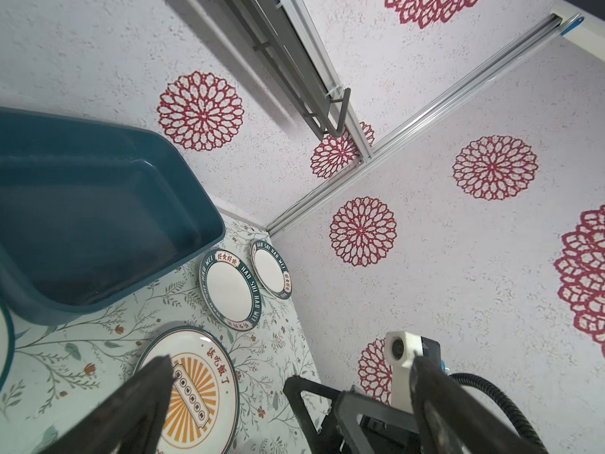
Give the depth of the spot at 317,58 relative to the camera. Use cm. 48 centimeters
